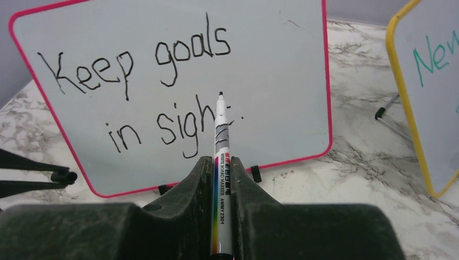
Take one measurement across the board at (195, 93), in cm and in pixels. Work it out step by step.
Actual size ≈ 42.2 cm
Endpoints: (45, 101), (329, 86)
Size in pixels = √((329 - 45)² + (101 - 86)²) = 284 px
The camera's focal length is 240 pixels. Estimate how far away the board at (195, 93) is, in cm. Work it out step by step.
Depth = focal length · actual size / size in pixels = 240 · 42.2 / 284 = 35.7 cm
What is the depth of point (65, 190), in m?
0.46
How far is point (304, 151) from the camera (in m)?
0.39
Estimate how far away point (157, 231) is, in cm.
4.5
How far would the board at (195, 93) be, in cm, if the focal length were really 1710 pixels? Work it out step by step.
Depth = focal length · actual size / size in pixels = 1710 · 42.2 / 284 = 254.1 cm
